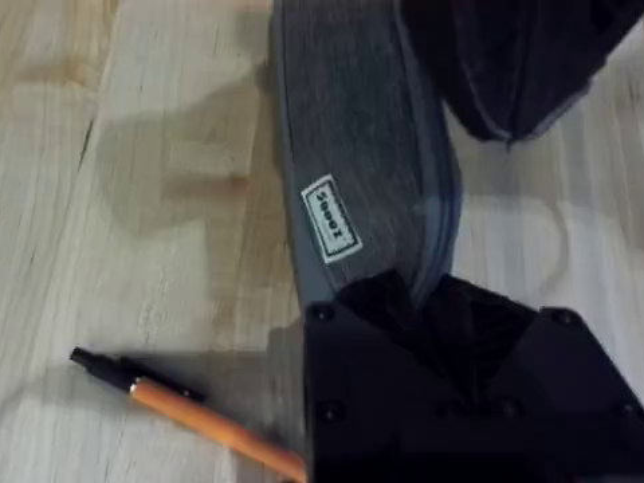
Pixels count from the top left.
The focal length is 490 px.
Which of the surface at (417, 66) and the surface at (240, 35) is the camera farther from? The surface at (240, 35).
Who's closer to the camera, the surface at (639, 105) or the surface at (444, 244)? The surface at (444, 244).
Compute the depth of the surface at (200, 46) in camera coordinates. (in meters) Approximately 0.292 m.
By what amount is the surface at (10, 184) deeper than the surface at (401, 234) in meters? Approximately 0.043 m.
how far away is the surface at (10, 184) from the surface at (444, 244)
(in meters) Approximately 0.218 m.
